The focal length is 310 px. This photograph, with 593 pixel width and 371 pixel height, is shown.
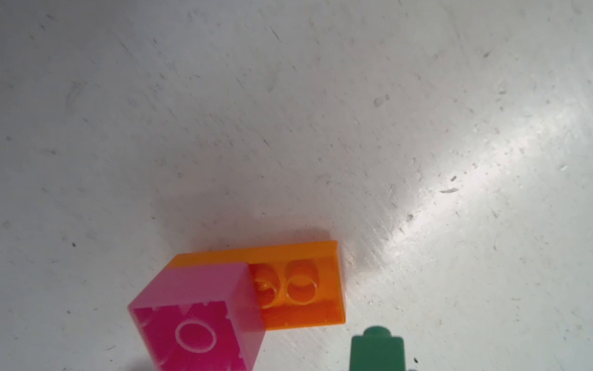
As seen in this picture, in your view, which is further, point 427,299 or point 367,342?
point 427,299

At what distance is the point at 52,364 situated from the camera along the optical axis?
173mm

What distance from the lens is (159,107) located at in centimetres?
11.8

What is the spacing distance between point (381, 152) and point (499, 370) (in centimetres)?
12.3

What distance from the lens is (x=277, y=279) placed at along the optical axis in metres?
0.12

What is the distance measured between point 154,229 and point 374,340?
96 mm

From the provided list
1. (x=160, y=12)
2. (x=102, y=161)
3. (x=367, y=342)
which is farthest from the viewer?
(x=102, y=161)

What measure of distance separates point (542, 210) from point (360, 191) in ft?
0.23

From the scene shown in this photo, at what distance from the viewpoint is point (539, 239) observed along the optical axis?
108 millimetres

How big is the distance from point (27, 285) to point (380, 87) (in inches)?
6.52

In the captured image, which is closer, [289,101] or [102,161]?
[289,101]

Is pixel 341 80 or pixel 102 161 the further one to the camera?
pixel 102 161

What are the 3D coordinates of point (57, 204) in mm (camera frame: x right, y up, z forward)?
(-87, -7, 139)

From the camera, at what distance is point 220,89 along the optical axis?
11.2 centimetres

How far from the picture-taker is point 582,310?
0.12 meters

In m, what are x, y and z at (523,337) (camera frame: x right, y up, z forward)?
(0.107, -0.068, 0.125)

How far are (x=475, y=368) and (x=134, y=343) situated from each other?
0.17m

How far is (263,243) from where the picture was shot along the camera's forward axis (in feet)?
0.43

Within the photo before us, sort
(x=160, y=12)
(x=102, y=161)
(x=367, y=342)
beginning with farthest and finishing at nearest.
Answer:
(x=102, y=161) > (x=160, y=12) > (x=367, y=342)

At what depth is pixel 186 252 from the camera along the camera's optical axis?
0.14 metres

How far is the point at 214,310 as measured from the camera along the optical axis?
106 millimetres

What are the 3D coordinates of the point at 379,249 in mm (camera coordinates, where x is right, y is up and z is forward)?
(35, -25, 122)

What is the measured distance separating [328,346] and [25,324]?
137 mm
